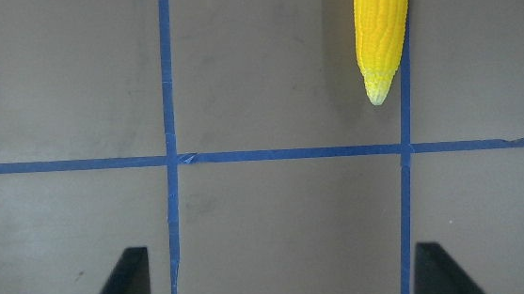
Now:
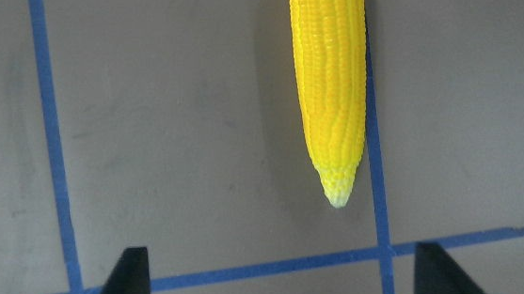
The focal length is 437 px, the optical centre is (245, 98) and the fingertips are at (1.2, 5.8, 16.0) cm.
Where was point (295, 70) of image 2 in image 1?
out of view
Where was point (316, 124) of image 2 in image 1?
[368, 38]
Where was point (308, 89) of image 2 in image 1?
[364, 11]
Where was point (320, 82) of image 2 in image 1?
[374, 5]
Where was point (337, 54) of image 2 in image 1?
out of view
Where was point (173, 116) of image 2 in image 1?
[256, 29]
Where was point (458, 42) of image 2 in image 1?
out of view
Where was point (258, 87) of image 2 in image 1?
[322, 13]
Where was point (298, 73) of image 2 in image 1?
[357, 0]
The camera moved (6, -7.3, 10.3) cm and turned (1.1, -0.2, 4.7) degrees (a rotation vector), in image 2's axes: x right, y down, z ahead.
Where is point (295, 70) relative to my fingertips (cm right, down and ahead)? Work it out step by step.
Match in image 1: out of view, so can't triangulate
Depth ≈ 30.2 cm
Right of the camera = (x − centre x) × depth ÷ focal length = (295 − 245) × 30.2 ÷ 437 = 3.5 cm
Down from the camera = (y − centre y) × depth ÷ focal length = (70 − 98) × 30.2 ÷ 437 = -1.9 cm
Offset = (right, down, depth) − fingertips = (3.5, -1.9, 30.2) − (1.2, 5.8, 16.0) = (2.3, -7.7, 14.2) cm
Between the fingers? no
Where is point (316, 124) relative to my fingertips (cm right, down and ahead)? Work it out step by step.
Match in image 1: (368, 38)
Lens distortion: small
Corrected for the turn = (368, 38) rotated by (-1.1, 0.2, -4.7) degrees = (364, 37)
Parallax in y = 37 − 124 = -87 px
Pixels from centre = 37 − 98 = -61 px
Depth = (focal length × move down − pixels from centre × move ahead) ÷ parallax = (437 × (-7.3) − (-61) × 10.3) ÷ (-87) = (-3190.1 − (-628.3)) ÷ (-87) = -2561.8 ÷ (-87) = 29.4 cm
Right of the camera = (x − centre x) × depth ÷ focal length = (316 − 245) × 29.4 ÷ 437 = 4.8 cm
Down from the camera = (y − centre y) × depth ÷ focal length = (124 − 98) × 29.4 ÷ 437 = 1.7 cm
Offset = (right, down, depth) − fingertips = (4.8, 1.7, 29.4) − (1.2, 5.8, 16.0) = (3.6, -4.1, 13.4) cm
Between the fingers? no
